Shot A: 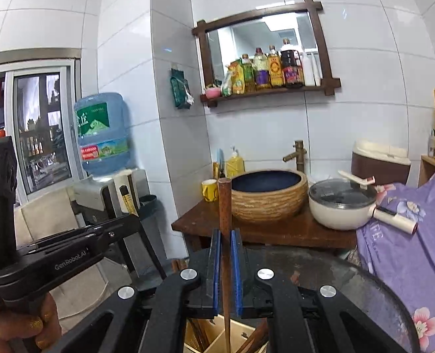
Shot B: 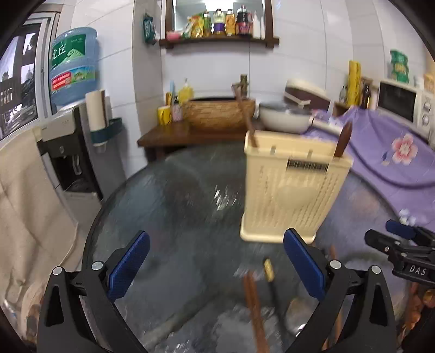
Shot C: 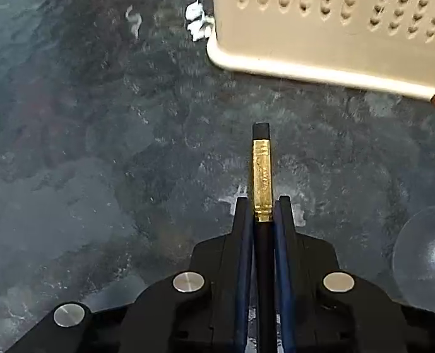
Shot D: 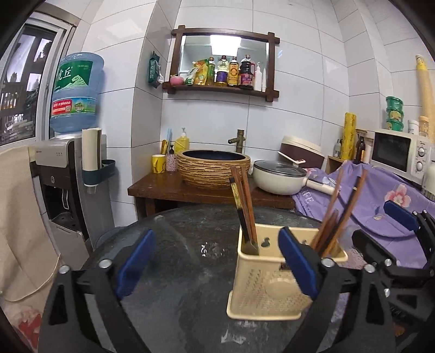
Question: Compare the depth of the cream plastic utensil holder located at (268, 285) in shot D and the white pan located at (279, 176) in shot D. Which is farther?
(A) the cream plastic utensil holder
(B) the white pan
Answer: (B) the white pan

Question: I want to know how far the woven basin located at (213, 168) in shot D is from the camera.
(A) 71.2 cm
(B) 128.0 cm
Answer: (A) 71.2 cm

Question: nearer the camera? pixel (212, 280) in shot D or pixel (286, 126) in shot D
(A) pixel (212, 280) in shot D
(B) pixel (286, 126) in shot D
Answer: (A) pixel (212, 280) in shot D

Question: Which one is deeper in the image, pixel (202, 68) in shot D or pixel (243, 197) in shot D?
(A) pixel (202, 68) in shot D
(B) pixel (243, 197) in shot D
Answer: (A) pixel (202, 68) in shot D

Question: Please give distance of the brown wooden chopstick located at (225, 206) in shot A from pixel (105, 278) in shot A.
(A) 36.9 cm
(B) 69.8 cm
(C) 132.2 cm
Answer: (C) 132.2 cm

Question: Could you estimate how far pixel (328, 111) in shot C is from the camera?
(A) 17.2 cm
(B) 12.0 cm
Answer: (A) 17.2 cm

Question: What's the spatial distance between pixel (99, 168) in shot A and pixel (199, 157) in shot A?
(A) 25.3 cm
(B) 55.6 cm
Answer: (B) 55.6 cm

